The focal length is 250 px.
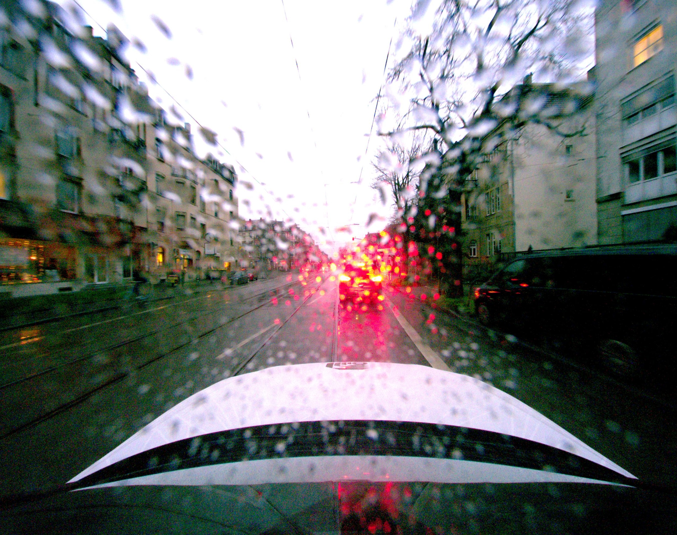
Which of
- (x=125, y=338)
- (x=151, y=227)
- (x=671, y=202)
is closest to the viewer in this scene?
(x=125, y=338)

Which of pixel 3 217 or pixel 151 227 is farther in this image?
pixel 151 227

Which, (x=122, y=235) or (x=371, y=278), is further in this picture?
(x=122, y=235)

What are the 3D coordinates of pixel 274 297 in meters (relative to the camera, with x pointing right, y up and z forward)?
(-3.46, -1.58, 12.79)

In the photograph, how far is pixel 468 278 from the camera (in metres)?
20.6

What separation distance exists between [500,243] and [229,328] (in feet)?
80.8

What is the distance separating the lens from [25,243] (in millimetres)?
14150

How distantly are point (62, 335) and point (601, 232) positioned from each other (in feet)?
76.0

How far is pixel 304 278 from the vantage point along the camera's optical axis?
52431mm

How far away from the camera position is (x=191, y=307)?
1035 cm

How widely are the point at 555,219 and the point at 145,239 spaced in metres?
36.0

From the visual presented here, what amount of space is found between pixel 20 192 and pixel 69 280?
8534 mm

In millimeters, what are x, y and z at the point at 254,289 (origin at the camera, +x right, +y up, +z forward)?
(-6536, -1713, 18583)

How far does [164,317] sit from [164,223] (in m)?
21.5

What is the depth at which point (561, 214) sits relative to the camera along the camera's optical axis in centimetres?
2177

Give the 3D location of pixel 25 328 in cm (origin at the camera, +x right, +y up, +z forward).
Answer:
(-955, -186, 762)

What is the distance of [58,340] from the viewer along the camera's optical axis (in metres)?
6.00

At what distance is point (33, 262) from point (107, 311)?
8.80 meters

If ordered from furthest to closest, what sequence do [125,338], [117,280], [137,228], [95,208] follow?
[137,228], [117,280], [95,208], [125,338]

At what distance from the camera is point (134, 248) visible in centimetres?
2131

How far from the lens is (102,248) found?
19119 millimetres

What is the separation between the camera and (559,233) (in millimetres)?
21781
